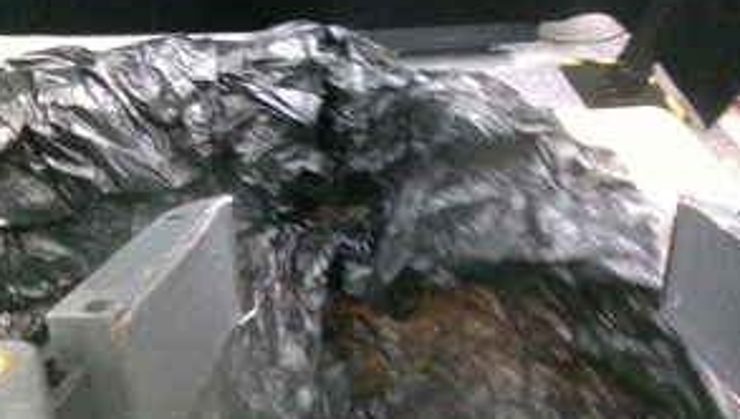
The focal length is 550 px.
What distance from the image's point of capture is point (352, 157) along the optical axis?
8.41 inches

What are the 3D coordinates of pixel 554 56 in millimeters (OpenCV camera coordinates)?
(651, -539, 1878)

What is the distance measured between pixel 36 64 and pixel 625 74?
186.2 centimetres

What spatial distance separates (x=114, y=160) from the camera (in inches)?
7.19

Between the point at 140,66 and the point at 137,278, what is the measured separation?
0.451ft

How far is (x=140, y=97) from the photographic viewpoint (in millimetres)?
186

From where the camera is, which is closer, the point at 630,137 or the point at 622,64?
the point at 630,137

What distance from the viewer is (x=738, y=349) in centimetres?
8.0

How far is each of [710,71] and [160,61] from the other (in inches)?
65.59

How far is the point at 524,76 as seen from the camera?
1795 millimetres

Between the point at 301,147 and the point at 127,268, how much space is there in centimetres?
13.4

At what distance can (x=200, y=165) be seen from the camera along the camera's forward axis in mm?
195

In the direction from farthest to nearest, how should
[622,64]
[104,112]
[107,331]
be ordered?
1. [622,64]
2. [104,112]
3. [107,331]

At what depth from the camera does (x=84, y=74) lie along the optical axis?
7.24 inches

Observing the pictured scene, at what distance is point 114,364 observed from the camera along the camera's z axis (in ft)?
0.221

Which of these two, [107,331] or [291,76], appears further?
[291,76]

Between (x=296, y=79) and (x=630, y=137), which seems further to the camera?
(x=630, y=137)

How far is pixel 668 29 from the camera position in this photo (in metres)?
1.551

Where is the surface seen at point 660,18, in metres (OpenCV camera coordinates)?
(0.845, -0.554, 1.521)

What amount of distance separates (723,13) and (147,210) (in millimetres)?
1627

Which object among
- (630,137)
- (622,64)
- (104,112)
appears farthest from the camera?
(622,64)

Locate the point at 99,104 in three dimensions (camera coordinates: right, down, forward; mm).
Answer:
(-88, -34, 182)
